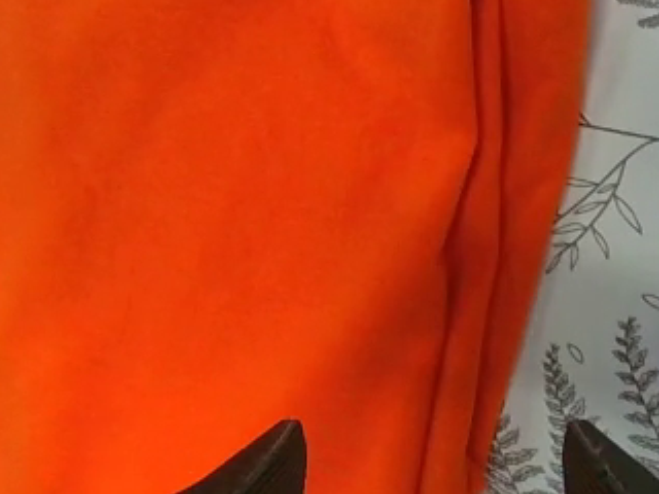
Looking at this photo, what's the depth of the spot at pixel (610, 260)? About 17.5 centimetres
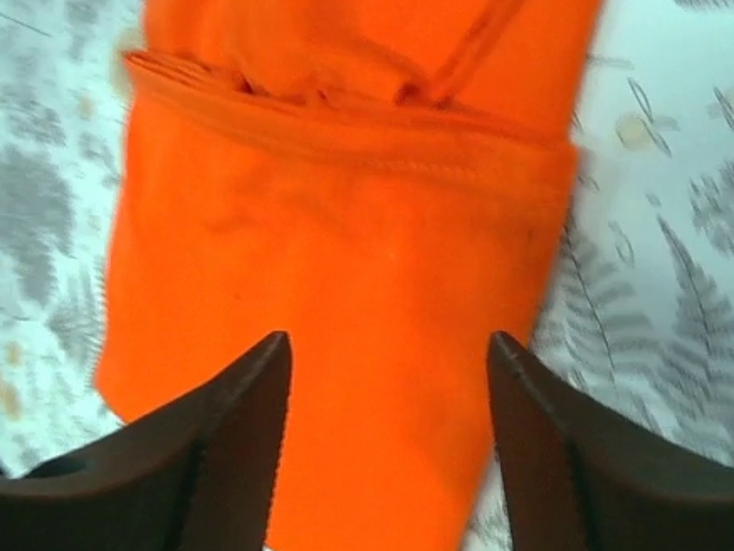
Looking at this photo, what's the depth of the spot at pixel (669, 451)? About 8.1 centimetres
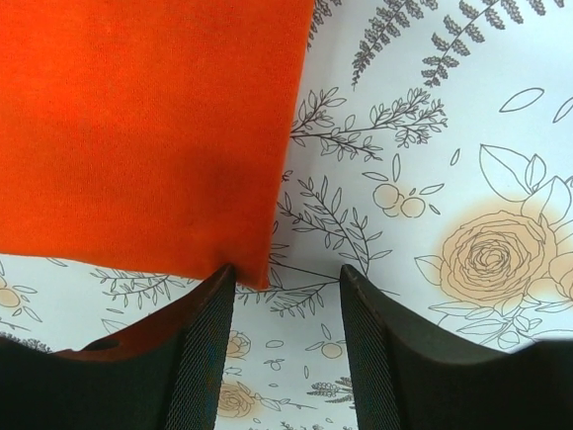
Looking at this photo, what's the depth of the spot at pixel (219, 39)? About 11.6 centimetres
